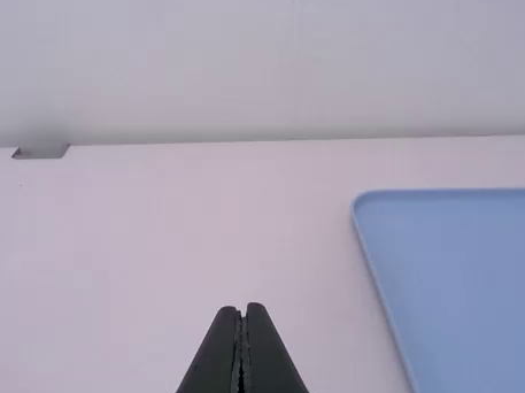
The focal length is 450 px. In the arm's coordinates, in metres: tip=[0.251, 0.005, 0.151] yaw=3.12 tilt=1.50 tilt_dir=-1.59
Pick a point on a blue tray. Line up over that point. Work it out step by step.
Blue tray: pixel (489, 277)
Going straight down, the gripper lands: below the image
Gap right in the image ≈ 0.198 m
Gap up in the image ≈ 0.204 m
Image right, in the arm's axes = (cos(yaw), sin(yaw)) = (cos(3.12), sin(3.12)) = (-1.000, 0.022)
Image up, in the arm's axes = (-sin(yaw), cos(yaw)) = (-0.022, -1.000)
Move = gap right * image right + gap up * image up = 0.198 * (-1.000, 0.022) + 0.204 * (-0.022, -1.000) = (-0.202, -0.200) m
Target = tip + move = (0.251, 0.005) + (-0.202, -0.200) = (0.049, -0.195) m
Distance to move = sqrt((-0.202)^2 + (-0.200)^2) = 0.284 m
Lined up before the move (within 0.02 m)? 0.284 >= 0.02, so no
